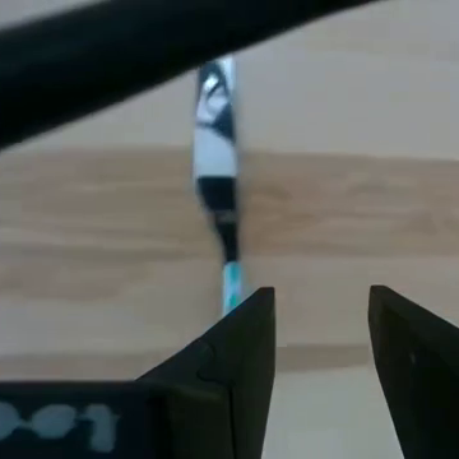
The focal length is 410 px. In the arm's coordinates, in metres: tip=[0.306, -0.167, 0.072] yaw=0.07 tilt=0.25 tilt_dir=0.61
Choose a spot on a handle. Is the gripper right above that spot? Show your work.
Handle: pixel (232, 283)
Going straight down, the gripper lands at: (270, 230)
Error right in the picture ≈ -0.019 m
Error up in the picture ≈ -0.025 m
Picture right, in the arm's axes = (cos(yaw), sin(yaw)) = (cos(0.07), sin(0.07)) = (0.998, 0.070)
Picture up, in the arm's axes = (-sin(yaw), cos(yaw)) = (-0.070, 0.998)
Move = error right · picture right + error up · picture up = -0.019 · (0.998, 0.070) + (-0.025) · (-0.070, 0.998) = (-0.017, -0.026) m
Target = tip + move = (0.306, -0.167) + (-0.017, -0.026) = (0.289, -0.193) m
Distance to move = √((-0.017)² + (-0.026)²) = 0.031 m
Lined up (within 0.02 m)? 0.031 ≥ 0.02, so no
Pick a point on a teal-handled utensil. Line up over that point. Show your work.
Teal-handled utensil: pixel (217, 166)
Going straight down, the gripper lands at: (270, 230)
Error right in the picture ≈ -0.024 m
Error up in the picture ≈ 0.032 m
Picture right, in the arm's axes = (cos(yaw), sin(yaw)) = (cos(0.07), sin(0.07)) = (0.998, 0.070)
Picture up, in the arm's axes = (-sin(yaw), cos(yaw)) = (-0.070, 0.998)
Move = error right · picture right + error up · picture up = -0.024 · (0.998, 0.070) + 0.032 · (-0.070, 0.998) = (-0.026, 0.030) m
Target = tip + move = (0.306, -0.167) + (-0.026, 0.030) = (0.280, -0.137) m
Distance to move = √((-0.026)² + 0.030²) = 0.040 m
Lined up before moving (within 0.02 m)? 0.040 ≥ 0.02, so no
